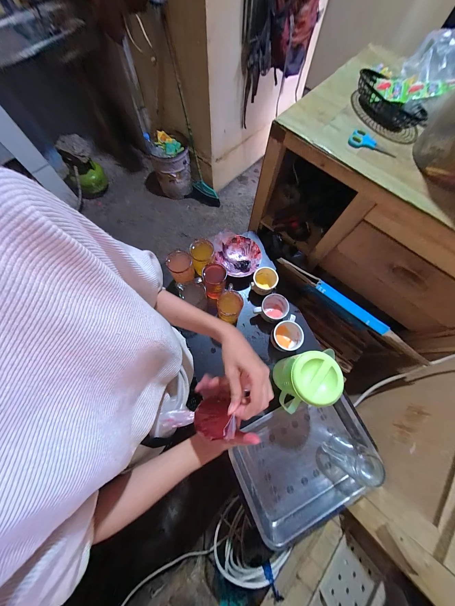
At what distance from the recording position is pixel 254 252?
0.703 meters

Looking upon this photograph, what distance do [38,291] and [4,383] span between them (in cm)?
7.6

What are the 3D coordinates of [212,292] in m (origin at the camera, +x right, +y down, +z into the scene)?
(-0.046, -0.033, 0.620)

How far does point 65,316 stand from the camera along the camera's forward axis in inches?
7.39

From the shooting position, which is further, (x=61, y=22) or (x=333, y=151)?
(x=61, y=22)

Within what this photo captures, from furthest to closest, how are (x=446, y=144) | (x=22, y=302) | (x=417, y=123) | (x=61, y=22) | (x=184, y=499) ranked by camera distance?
(x=61, y=22), (x=184, y=499), (x=417, y=123), (x=446, y=144), (x=22, y=302)

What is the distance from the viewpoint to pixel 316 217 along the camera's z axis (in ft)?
2.512

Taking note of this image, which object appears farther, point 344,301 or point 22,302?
point 344,301

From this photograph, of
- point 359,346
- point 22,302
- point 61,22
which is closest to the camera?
point 22,302

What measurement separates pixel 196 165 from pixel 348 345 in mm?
1665

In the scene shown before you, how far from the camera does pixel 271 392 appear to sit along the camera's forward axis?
299 mm

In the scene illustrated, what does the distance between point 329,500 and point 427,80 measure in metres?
1.158

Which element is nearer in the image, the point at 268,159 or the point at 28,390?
the point at 28,390

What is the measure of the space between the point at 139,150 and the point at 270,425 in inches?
95.83

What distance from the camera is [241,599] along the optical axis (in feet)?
2.553

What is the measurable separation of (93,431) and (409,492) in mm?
667

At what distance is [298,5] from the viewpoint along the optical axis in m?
1.093

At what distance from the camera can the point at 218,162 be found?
5.221 ft

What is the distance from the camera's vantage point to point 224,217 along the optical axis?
167.9 cm

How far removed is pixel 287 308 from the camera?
0.610 meters

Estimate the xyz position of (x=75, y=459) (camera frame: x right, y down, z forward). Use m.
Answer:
(-0.150, 0.155, 0.198)

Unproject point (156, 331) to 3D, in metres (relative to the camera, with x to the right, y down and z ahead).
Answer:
(-0.107, 0.043, 0.300)

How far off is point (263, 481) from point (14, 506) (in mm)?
554
